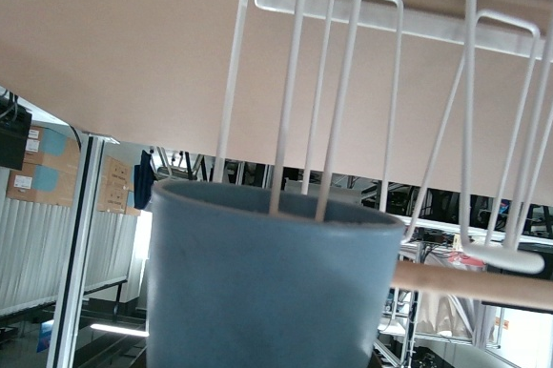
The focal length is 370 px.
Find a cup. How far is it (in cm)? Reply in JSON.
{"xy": [261, 322], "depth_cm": 9.3}
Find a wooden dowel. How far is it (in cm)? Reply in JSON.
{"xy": [490, 286], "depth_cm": 17.4}
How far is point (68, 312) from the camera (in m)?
0.80
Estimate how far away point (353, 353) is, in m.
0.11
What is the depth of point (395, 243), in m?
0.10
